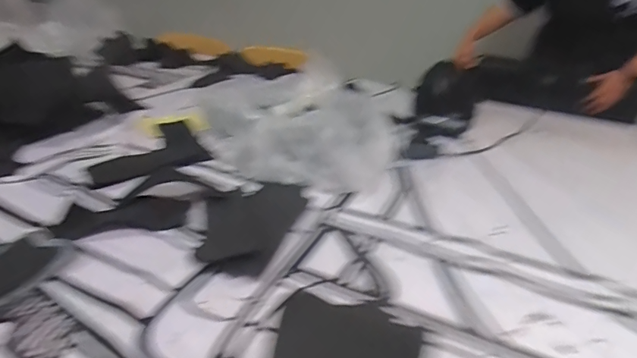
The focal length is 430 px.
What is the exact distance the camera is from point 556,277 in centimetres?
52.9

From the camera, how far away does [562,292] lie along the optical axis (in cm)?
50.2

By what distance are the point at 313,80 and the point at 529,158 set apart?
1.516 feet

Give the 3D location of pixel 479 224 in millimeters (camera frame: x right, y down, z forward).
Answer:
(235, 66, 621)

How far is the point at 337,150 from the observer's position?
2.246 feet

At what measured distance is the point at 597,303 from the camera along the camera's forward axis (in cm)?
48.6

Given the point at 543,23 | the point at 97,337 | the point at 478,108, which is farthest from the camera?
the point at 543,23

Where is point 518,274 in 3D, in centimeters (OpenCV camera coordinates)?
(25.0, 11.9, 53.3)

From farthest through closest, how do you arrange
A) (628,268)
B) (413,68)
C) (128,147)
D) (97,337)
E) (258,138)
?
1. (413,68)
2. (128,147)
3. (258,138)
4. (628,268)
5. (97,337)

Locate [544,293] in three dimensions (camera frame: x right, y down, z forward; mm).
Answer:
(266, 135, 501)

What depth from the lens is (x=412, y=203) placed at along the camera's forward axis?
0.667 meters

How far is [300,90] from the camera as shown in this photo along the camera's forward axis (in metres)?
0.905

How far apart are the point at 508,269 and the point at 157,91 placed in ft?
3.680

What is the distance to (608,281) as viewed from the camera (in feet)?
1.751

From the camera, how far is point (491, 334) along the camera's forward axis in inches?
17.85

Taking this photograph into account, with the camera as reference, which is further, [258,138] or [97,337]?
[258,138]

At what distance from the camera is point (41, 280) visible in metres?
0.498

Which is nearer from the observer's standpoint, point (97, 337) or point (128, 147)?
point (97, 337)

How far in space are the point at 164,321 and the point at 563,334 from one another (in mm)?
422

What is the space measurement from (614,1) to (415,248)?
121.4 cm

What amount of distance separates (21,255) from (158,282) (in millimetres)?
183

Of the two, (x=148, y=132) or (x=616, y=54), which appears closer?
(x=148, y=132)

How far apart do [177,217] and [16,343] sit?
0.795 ft
